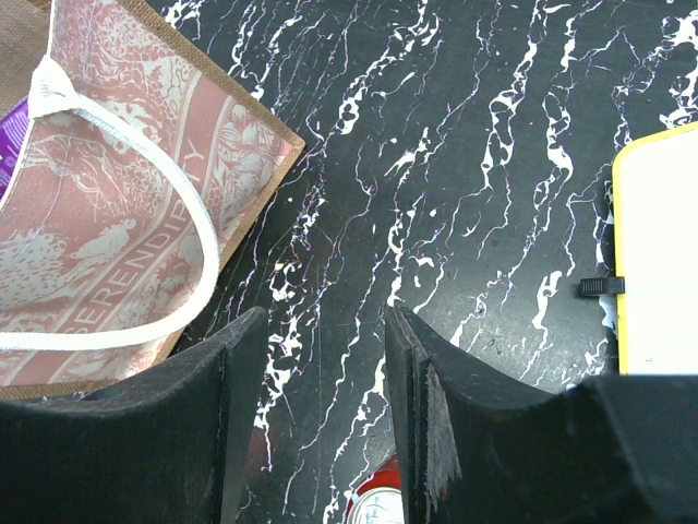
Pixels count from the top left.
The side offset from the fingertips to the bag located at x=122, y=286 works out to 0.184 metres left.
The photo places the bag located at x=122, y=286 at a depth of 0.366 metres.
